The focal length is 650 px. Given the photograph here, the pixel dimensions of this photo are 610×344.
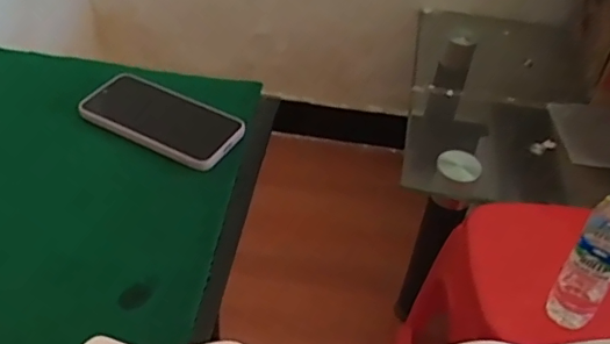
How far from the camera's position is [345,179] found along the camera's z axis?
1523 millimetres

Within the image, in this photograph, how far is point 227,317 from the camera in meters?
1.436

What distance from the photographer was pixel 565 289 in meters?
0.861

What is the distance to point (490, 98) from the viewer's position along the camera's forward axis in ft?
4.352

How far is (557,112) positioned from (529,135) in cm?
30.8

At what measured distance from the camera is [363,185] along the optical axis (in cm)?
150.2

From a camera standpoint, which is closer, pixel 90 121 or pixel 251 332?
pixel 90 121

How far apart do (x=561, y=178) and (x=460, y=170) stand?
0.578 feet

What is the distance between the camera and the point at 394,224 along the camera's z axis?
1.470 m

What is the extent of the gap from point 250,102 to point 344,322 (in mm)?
911

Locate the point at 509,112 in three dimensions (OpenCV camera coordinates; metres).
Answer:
(0.440, -0.129, 1.409)

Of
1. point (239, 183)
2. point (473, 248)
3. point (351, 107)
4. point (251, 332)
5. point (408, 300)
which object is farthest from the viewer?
point (351, 107)

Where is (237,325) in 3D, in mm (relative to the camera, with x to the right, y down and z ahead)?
(-149, 340, 1441)

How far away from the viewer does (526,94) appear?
134.5 centimetres

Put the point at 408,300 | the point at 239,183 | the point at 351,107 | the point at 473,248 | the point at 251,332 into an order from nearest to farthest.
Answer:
the point at 239,183, the point at 473,248, the point at 408,300, the point at 251,332, the point at 351,107

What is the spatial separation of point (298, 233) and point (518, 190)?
54.2 cm

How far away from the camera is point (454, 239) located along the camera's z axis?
3.521ft

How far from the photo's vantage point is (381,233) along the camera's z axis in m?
1.476

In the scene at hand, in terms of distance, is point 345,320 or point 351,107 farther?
point 351,107

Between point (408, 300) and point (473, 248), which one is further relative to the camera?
point (408, 300)

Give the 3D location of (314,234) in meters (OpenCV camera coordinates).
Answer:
(0.021, 0.141, 1.484)

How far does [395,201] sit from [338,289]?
237 mm

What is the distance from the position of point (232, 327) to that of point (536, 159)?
73.4 cm
